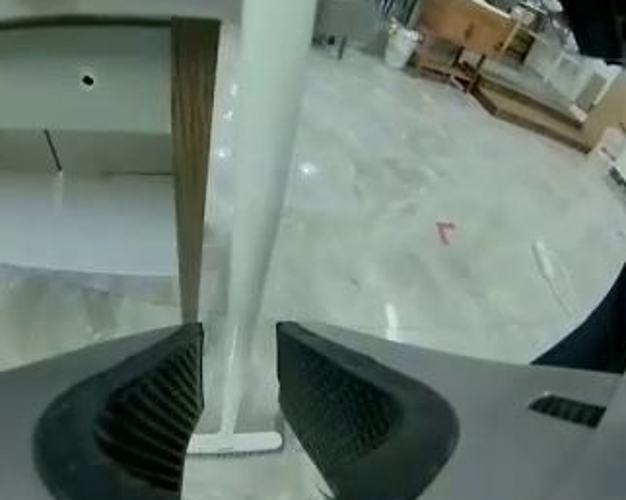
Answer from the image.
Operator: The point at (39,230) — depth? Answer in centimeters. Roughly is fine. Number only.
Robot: 47
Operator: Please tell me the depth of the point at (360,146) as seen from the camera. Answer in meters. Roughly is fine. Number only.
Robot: 1.37
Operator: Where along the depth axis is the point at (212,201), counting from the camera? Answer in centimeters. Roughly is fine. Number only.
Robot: 94
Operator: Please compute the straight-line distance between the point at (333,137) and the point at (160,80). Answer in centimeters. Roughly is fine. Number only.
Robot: 135
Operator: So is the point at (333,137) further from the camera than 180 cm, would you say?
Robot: No
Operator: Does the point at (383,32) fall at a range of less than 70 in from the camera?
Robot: No
